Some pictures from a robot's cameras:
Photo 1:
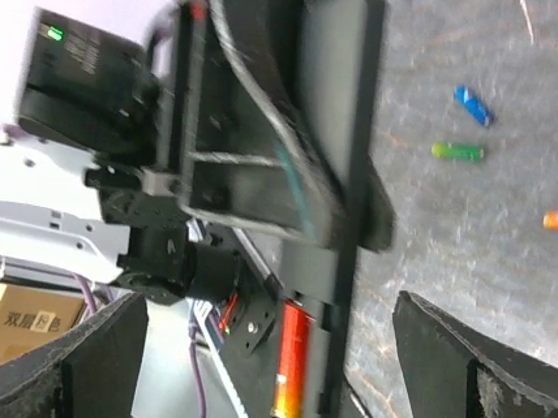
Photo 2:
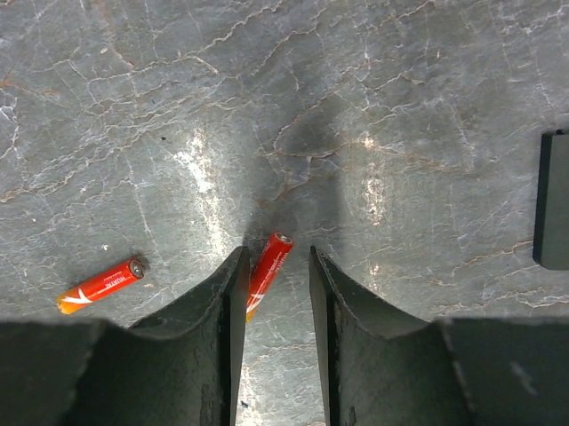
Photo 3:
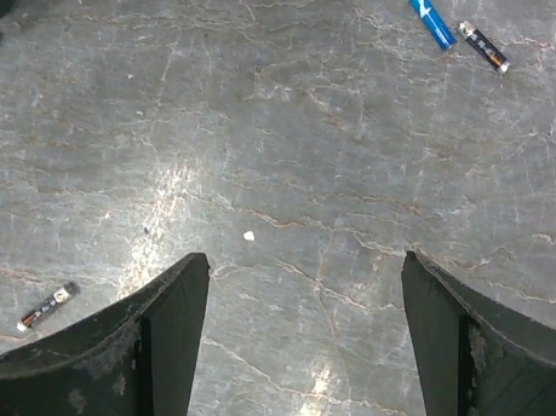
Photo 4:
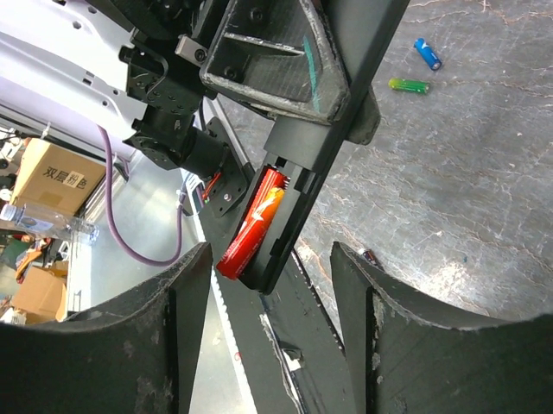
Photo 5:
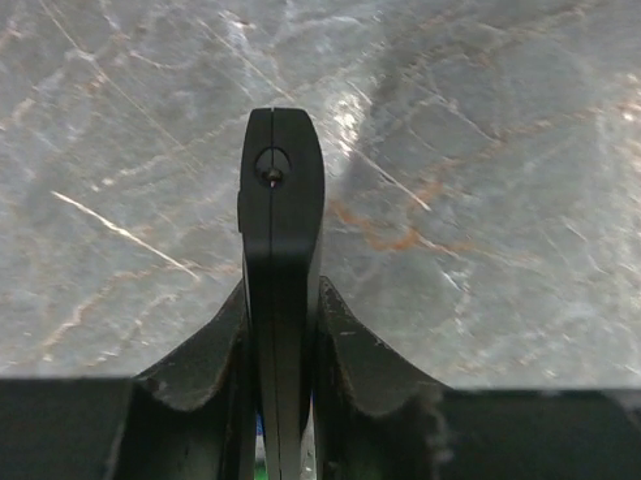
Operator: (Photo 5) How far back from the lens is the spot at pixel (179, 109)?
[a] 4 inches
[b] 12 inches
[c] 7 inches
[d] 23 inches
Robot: [c]
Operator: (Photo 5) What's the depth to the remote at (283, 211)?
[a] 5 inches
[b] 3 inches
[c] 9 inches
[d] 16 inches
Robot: [b]
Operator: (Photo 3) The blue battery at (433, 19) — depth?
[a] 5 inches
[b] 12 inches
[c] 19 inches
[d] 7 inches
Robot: [b]
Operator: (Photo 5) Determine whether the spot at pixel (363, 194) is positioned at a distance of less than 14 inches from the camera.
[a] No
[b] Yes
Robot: [b]
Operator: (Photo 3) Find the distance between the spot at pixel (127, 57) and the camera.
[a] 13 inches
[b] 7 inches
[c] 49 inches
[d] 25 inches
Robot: [a]
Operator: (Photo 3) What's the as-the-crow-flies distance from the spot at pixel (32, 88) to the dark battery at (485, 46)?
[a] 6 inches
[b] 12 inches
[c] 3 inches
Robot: [b]
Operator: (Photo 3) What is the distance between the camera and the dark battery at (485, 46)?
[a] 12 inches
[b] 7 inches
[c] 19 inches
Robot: [a]
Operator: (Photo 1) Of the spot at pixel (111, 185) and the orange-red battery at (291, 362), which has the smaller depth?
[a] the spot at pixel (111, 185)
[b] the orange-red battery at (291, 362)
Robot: [b]
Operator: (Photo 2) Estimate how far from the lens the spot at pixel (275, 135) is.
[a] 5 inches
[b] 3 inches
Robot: [a]
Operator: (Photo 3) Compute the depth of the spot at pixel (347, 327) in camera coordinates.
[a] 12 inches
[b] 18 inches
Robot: [a]
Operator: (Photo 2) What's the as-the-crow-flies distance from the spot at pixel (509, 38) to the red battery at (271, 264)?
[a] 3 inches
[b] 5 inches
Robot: [b]
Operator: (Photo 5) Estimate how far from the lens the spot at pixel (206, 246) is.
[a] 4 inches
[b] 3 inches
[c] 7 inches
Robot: [c]
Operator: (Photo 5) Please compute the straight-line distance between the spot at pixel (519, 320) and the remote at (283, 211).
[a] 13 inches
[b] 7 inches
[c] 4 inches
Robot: [c]
